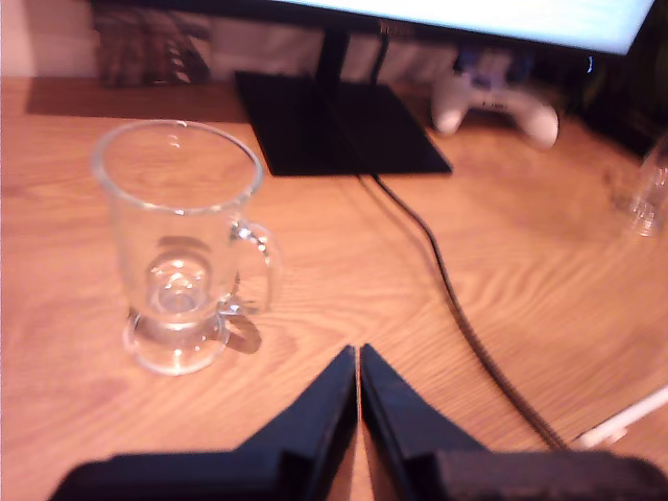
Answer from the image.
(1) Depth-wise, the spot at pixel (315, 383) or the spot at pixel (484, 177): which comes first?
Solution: spot at pixel (315, 383)
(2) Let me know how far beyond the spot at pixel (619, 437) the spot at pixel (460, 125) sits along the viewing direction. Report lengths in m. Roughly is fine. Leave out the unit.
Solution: 0.28
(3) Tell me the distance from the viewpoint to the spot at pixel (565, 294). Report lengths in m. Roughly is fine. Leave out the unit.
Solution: 0.37
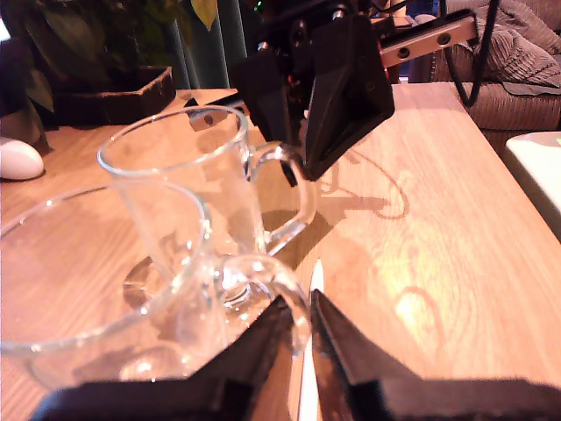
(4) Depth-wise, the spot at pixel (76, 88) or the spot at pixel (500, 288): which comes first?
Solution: spot at pixel (500, 288)
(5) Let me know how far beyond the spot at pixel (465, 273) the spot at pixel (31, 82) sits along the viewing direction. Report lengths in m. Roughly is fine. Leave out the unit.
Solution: 0.18
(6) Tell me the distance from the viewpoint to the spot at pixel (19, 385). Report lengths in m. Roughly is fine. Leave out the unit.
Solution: 0.20
